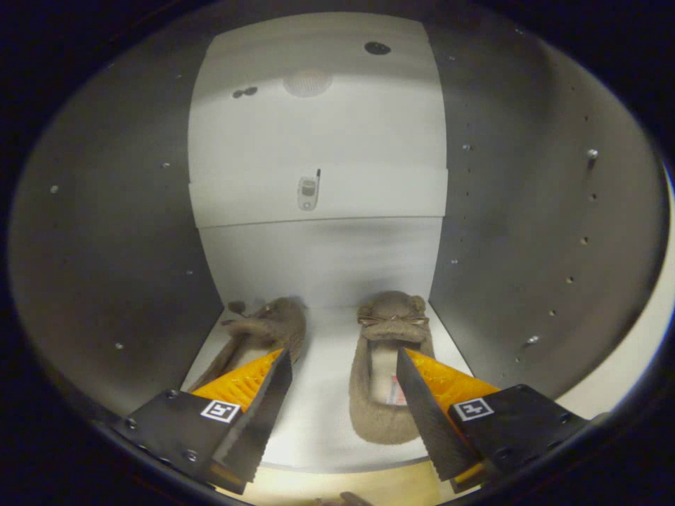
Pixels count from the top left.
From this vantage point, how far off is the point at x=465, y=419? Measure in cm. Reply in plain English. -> The depth of the point at x=465, y=419 is 5.0 cm.
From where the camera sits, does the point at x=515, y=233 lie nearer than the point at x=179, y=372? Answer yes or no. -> yes
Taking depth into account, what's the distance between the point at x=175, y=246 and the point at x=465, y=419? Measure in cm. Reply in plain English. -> The estimated distance from the point at x=465, y=419 to the point at x=175, y=246 is 31.9 cm.
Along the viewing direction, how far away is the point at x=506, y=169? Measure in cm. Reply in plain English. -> In camera coordinates, the point at x=506, y=169 has a depth of 14.9 cm.
